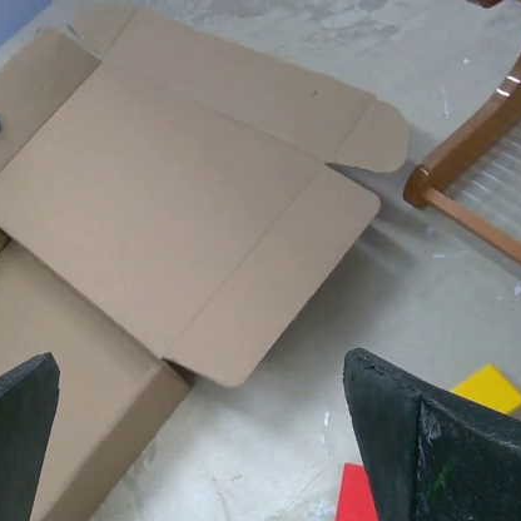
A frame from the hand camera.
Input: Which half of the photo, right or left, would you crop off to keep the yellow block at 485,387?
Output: left
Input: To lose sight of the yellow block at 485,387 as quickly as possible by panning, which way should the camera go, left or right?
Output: left
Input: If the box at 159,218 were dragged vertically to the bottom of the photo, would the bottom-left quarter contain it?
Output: yes
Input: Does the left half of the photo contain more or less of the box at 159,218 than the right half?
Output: more
